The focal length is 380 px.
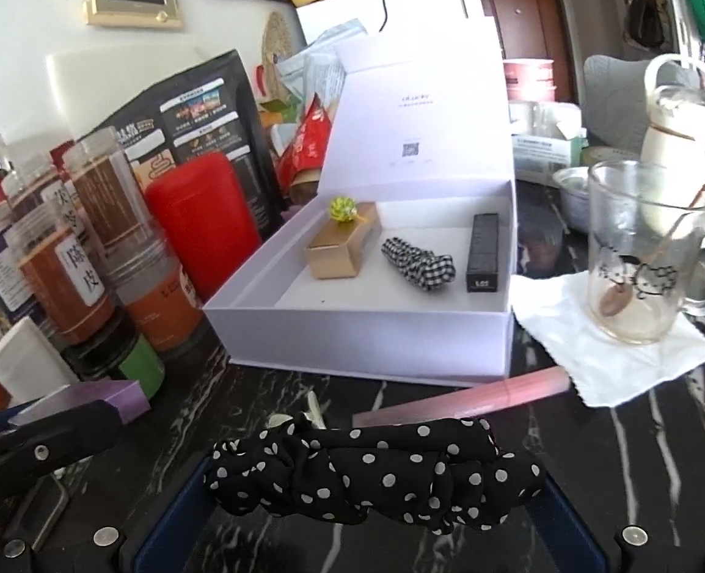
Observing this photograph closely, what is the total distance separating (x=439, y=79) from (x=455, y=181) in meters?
0.170

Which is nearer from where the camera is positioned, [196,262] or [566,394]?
[566,394]

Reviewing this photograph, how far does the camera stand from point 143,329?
1.039 feet

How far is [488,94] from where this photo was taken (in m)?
0.389

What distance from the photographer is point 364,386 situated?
0.809 feet

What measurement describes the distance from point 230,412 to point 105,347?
4.74 inches

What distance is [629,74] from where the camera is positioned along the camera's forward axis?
1.809 feet

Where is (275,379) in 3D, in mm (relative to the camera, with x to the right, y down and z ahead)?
(-59, 70, 276)

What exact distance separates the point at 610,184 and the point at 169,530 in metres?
0.284

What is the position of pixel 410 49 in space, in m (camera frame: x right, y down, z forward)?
(0.074, -0.334, 0.445)

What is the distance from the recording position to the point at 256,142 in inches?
18.00

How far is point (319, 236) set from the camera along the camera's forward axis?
1.220 feet

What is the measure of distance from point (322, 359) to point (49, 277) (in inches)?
9.16

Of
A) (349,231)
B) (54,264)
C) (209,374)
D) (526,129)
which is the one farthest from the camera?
(526,129)

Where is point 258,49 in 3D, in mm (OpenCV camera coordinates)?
(-254, -644, 845)

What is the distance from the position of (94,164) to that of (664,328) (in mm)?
461

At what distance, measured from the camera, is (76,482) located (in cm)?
23.0

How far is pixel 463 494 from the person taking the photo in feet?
0.280

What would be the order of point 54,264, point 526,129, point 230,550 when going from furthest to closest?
point 526,129 → point 54,264 → point 230,550

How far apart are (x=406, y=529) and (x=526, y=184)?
476mm

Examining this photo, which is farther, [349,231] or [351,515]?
[349,231]

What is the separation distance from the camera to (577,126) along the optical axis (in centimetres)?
40.4

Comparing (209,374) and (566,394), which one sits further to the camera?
(209,374)
